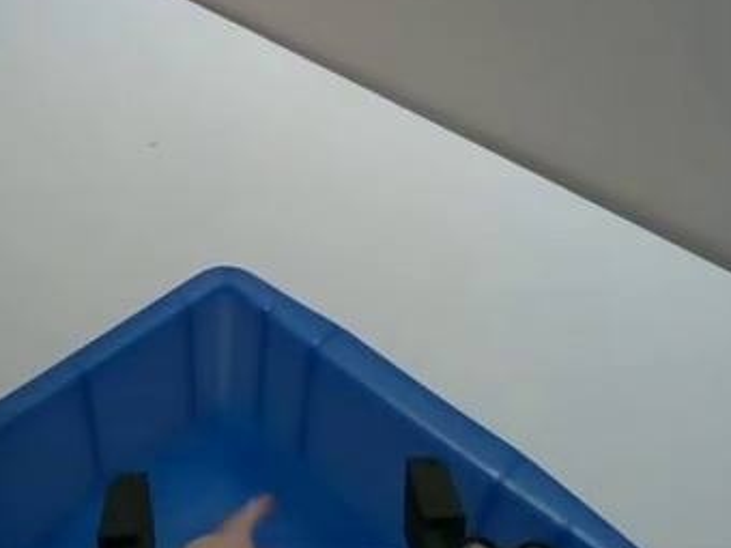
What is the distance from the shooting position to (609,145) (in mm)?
475

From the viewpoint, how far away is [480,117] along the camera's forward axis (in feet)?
1.70

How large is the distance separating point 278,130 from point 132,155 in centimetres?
8.9

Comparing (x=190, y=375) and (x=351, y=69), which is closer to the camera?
(x=190, y=375)

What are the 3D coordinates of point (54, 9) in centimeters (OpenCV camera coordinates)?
(-21.9, -18.7, 57.4)

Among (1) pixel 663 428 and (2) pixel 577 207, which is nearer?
(1) pixel 663 428

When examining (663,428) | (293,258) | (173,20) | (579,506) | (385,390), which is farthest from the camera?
(173,20)

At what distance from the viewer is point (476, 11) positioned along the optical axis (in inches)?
19.03

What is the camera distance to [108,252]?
409 millimetres

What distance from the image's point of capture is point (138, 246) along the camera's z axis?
0.41 meters

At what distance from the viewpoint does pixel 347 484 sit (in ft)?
1.03

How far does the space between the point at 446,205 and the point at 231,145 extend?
0.417ft

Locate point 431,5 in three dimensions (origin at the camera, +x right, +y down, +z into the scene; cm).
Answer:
(3.7, -15.5, 49.9)

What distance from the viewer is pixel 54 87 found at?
50.5 cm

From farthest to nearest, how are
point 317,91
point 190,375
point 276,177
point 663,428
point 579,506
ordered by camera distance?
point 317,91 → point 276,177 → point 663,428 → point 190,375 → point 579,506

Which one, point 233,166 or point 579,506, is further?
point 233,166

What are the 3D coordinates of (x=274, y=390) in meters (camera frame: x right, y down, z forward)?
(-0.035, 0.043, 0.315)

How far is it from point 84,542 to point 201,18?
0.41 meters

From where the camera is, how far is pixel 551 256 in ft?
1.48

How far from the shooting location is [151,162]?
46.4 centimetres

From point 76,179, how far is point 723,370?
0.33 meters

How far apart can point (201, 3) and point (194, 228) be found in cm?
25.5

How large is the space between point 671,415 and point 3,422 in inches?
10.92
